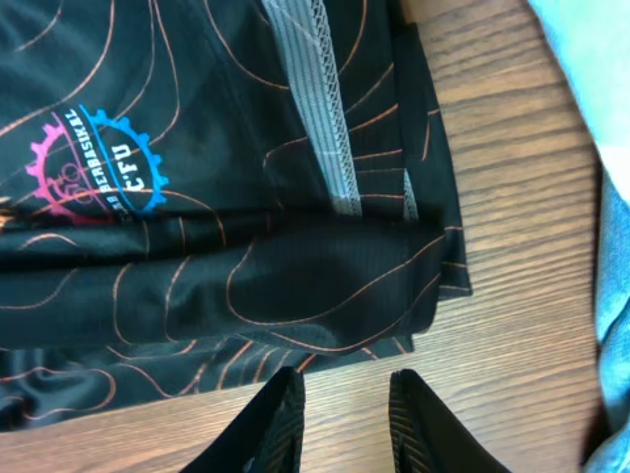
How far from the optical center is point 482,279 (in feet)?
0.605

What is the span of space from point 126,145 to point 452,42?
0.110m

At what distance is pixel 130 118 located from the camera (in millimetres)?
141

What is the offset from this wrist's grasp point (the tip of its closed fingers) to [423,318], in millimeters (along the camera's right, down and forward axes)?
(36, -2, 72)

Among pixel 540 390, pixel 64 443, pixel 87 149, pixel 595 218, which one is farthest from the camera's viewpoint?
pixel 64 443

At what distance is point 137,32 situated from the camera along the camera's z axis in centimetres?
12.6

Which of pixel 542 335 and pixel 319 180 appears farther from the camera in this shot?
pixel 542 335

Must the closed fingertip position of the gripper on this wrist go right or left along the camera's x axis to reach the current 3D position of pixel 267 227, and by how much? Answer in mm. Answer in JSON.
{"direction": "left", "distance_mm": 23}

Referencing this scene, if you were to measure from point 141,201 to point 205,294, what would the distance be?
0.130 ft

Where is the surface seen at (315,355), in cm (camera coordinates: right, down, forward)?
(0.1, 5.7, 20.5)

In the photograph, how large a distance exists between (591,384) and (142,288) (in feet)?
0.783

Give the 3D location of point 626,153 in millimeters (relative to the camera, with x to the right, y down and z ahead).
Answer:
(101, -27, 130)

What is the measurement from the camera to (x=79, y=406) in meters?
0.227

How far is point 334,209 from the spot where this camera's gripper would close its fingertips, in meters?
0.069

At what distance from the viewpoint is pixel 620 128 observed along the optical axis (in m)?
0.126

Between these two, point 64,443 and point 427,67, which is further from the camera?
point 64,443

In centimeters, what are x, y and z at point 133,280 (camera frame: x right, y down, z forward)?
(-6.3, 1.5, 15.2)

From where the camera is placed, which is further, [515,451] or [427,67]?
[515,451]

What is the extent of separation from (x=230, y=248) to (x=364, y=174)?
0.052 m

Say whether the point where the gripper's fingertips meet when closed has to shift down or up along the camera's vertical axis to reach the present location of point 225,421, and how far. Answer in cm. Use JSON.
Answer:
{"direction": "down", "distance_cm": 7.0}

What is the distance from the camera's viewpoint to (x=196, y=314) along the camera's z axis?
0.154 meters

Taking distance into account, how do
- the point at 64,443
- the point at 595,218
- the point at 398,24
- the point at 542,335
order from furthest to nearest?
the point at 64,443
the point at 542,335
the point at 595,218
the point at 398,24

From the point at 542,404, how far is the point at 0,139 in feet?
0.934

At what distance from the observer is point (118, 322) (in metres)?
0.159

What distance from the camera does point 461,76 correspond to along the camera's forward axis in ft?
0.442

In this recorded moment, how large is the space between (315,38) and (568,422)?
0.878ft

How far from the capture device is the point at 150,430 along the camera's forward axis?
0.250 metres
